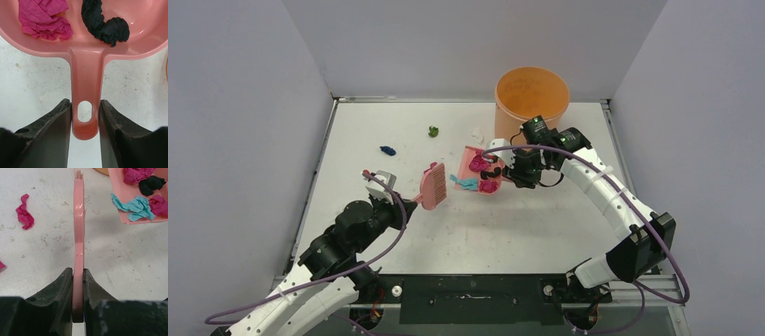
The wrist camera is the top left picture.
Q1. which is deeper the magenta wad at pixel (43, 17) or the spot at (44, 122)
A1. the magenta wad at pixel (43, 17)

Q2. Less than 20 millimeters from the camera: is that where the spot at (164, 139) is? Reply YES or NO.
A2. NO

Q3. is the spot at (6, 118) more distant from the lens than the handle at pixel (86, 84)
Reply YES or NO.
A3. YES

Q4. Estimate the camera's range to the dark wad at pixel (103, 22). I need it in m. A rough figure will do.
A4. 0.12 meters

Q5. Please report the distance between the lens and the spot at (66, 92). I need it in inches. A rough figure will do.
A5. 13 inches

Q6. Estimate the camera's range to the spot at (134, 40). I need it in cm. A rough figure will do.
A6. 13 centimeters

